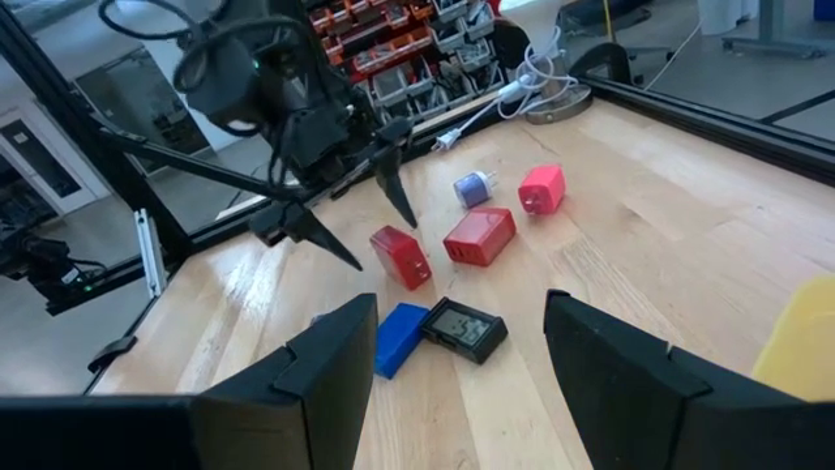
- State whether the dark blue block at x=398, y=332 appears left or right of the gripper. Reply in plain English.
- Should be left.
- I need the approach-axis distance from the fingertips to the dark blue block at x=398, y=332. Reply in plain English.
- About 19.0 cm.
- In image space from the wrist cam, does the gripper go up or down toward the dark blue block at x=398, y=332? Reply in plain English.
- Needs to go down.
